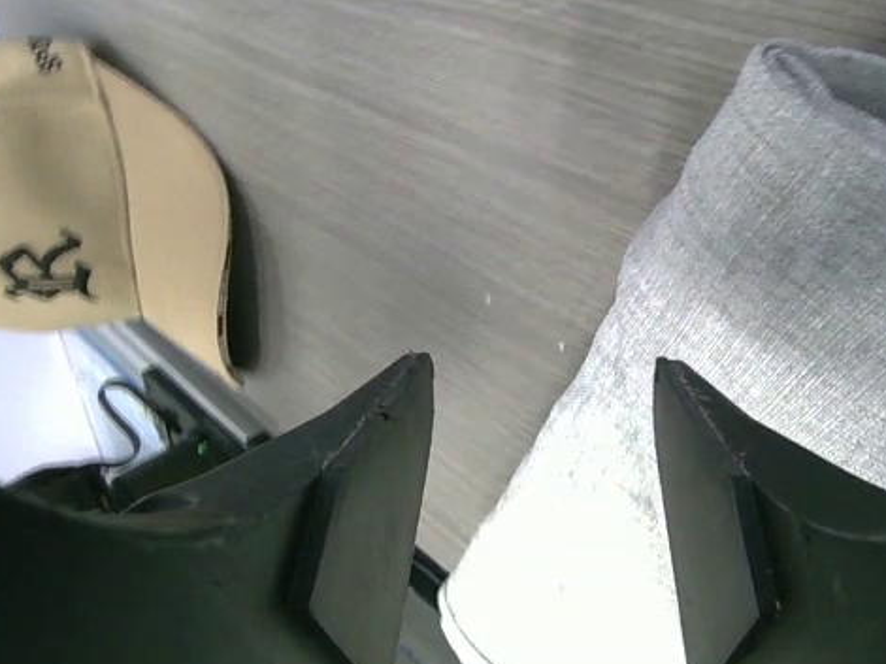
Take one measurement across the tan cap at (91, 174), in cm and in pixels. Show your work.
Real size ≈ 14.9 cm
Edge pixels: (91, 51), (91, 325)
Size in the image = 325 − 51 = 274 px
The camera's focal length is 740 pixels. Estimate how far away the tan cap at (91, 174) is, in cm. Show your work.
Distance from the camera = focal length × real size / size in the image = 740 × 14.9 / 274 = 40.2 cm
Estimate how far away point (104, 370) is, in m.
0.652
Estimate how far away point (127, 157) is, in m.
0.381
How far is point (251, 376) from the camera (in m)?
0.439
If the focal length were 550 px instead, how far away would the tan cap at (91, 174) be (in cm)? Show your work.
Distance from the camera = focal length × real size / size in the image = 550 × 14.9 / 274 = 29.9 cm
